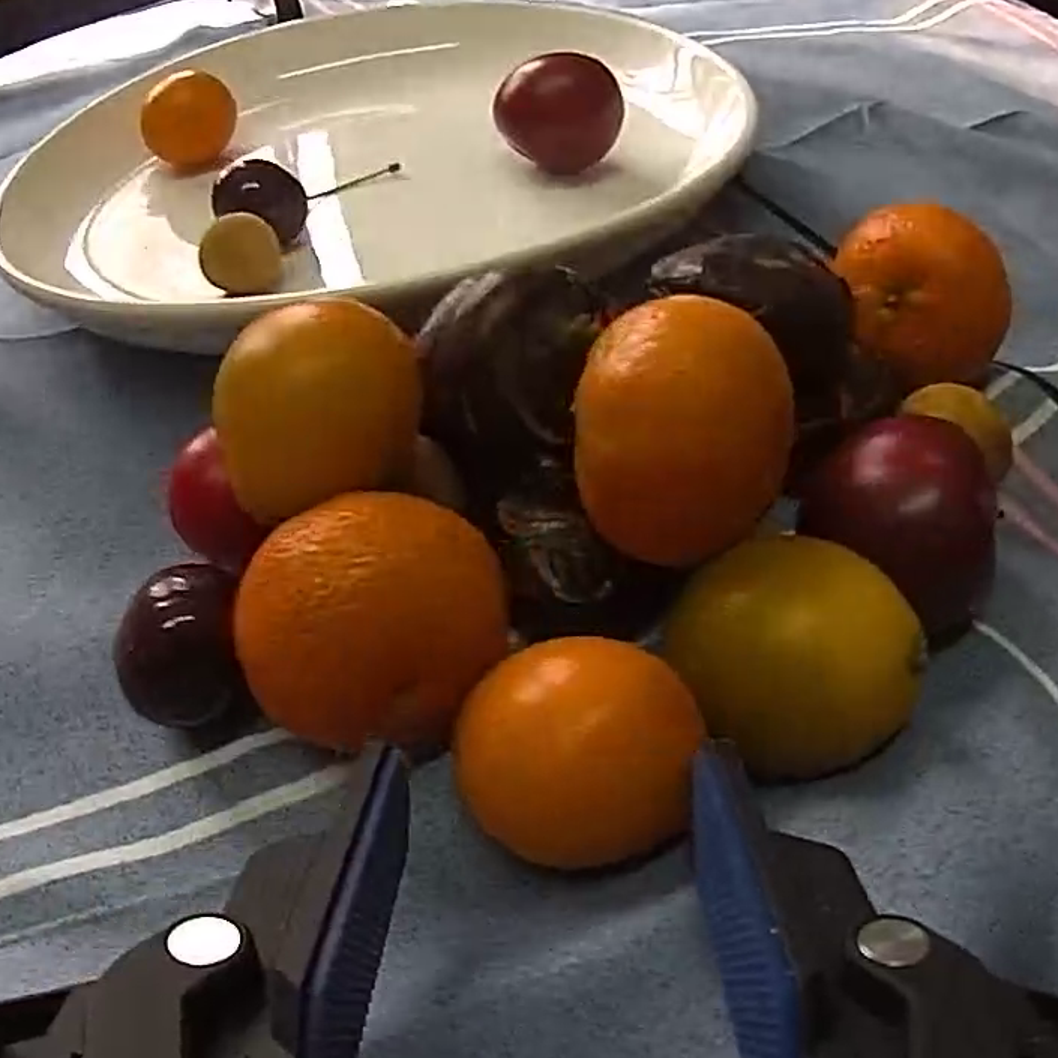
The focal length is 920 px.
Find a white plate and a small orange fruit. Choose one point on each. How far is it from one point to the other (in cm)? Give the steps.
White plate: pixel (92, 230), depth ≈ 27.9 cm
Small orange fruit: pixel (575, 745), depth ≈ 11.9 cm
Difference across the image ≈ 20.9 cm
Depth difference = 27.9 − 11.9 = 16.0 cm
Distance = √(difference across the image² + depth difference²) = √(20.9² + 16.0²) = 26.3 cm
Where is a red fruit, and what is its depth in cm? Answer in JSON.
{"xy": [901, 494], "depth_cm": 14.7}
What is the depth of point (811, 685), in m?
0.13
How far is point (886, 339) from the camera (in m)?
0.20
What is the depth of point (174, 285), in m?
0.25
